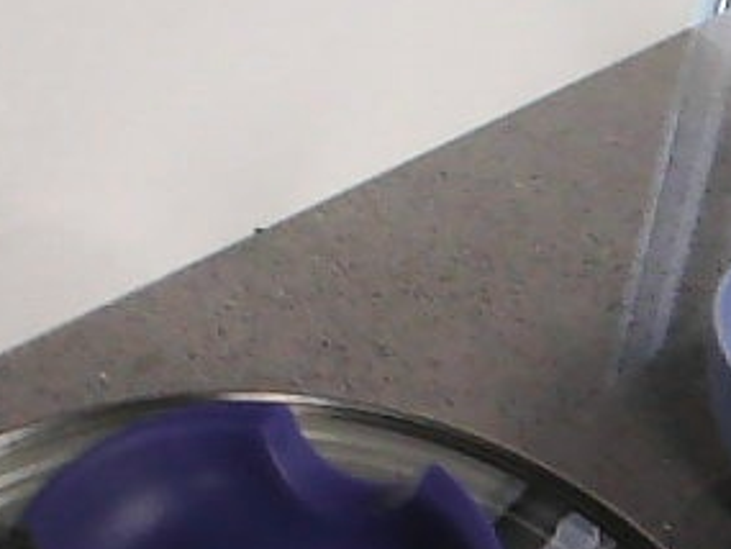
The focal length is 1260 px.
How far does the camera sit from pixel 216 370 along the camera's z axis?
0.473 m

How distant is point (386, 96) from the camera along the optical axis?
57.3 centimetres

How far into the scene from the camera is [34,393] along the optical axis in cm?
45.3

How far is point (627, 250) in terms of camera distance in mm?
562

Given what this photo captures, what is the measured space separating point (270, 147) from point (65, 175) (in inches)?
4.00

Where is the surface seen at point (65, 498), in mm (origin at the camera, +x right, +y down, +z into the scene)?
(-38, 29, 163)

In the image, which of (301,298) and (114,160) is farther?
(301,298)

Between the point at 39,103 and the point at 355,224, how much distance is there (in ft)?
0.541

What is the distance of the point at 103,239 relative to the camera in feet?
1.611

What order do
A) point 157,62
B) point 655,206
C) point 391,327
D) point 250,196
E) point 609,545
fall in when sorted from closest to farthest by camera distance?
point 609,545, point 157,62, point 391,327, point 250,196, point 655,206

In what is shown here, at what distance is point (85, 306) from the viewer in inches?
19.73

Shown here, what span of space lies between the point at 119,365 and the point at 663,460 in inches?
7.93

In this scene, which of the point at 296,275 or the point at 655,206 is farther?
the point at 655,206

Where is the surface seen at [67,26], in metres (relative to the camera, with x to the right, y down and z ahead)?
(-0.101, -0.084, 0.431)

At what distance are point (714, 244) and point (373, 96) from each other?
0.169 m

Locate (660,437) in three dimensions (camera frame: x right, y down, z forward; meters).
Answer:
(0.108, 0.060, 0.463)

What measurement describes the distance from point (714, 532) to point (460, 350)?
0.398 ft

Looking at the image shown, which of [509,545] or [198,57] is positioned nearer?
[509,545]

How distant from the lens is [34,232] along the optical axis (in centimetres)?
46.4

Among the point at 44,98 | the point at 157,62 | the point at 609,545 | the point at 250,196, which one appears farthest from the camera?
the point at 250,196

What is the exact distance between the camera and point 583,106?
2.187 feet

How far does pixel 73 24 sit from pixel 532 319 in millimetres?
214

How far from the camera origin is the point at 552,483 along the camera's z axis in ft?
0.817
